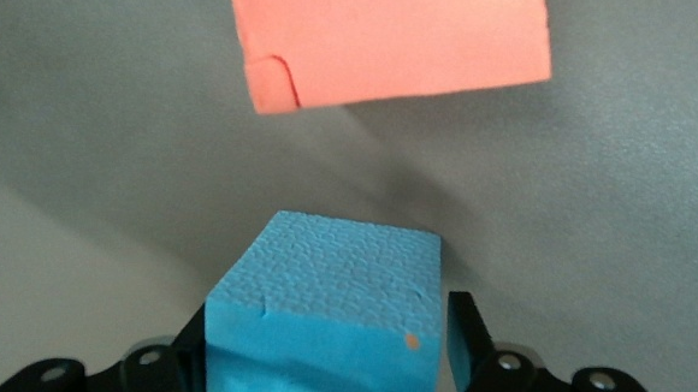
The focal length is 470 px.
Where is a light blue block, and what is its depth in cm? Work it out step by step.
Position in the image: (324, 328)
Endpoints: (206, 321), (441, 321)
Size in the image = 441 − 206 = 235 px
Actual size ≈ 5.9 cm
Distance from the camera = focal length × actual size / size in the image = 470 × 5.9 / 235 = 11.8 cm
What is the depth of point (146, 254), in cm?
18.3
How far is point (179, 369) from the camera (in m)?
0.106
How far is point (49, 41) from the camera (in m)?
0.166
